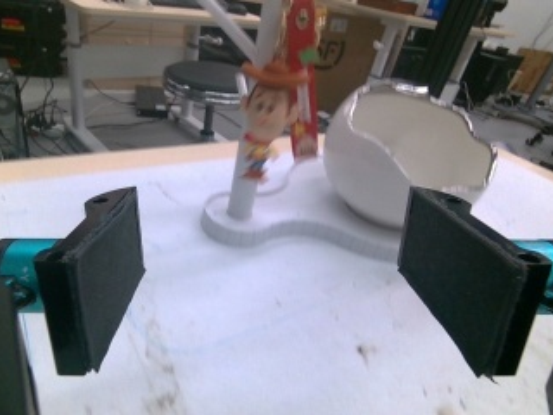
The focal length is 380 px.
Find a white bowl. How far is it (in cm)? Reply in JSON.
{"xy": [401, 142], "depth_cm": 36.2}
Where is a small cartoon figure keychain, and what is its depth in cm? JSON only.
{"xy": [266, 106], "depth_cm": 23.1}
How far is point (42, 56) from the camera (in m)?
2.26
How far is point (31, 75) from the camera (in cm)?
230.6
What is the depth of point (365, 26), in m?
2.33
